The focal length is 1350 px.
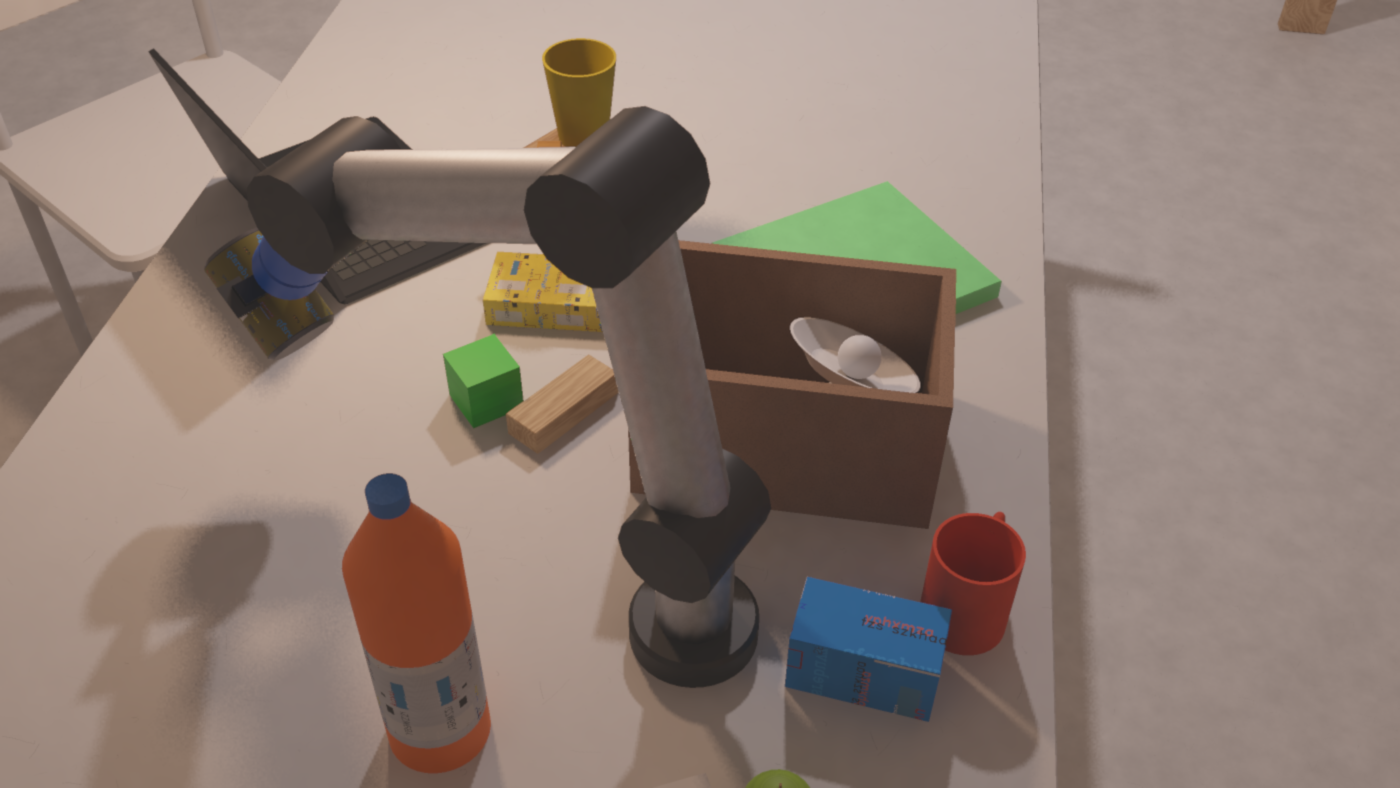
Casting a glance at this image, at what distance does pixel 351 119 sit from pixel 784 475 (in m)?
0.523

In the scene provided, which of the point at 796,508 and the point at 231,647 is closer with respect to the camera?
the point at 231,647

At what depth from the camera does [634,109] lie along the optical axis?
37.26 inches

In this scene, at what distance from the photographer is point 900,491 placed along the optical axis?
1307 mm

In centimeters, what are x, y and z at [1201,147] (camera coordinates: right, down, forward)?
(109.6, -53.9, 295.7)

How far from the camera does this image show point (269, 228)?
107.8 cm

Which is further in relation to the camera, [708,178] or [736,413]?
[736,413]

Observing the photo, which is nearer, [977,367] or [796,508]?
[796,508]

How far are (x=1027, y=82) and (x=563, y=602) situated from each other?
1.099 meters

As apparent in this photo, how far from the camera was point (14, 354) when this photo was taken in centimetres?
243.7

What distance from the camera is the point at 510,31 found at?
2017mm

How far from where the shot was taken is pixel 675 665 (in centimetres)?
118.2

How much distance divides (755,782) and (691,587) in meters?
0.163

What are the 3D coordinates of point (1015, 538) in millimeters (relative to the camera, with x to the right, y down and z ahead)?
(280, 128, 1201)

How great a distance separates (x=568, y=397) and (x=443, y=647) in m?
0.438

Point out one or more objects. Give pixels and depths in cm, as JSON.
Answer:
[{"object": "block", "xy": [562, 403], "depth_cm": 141.4}, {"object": "plate", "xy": [825, 357], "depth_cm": 135.0}]

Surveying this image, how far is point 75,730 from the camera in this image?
116.5 cm

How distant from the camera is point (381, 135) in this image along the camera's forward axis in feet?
3.543
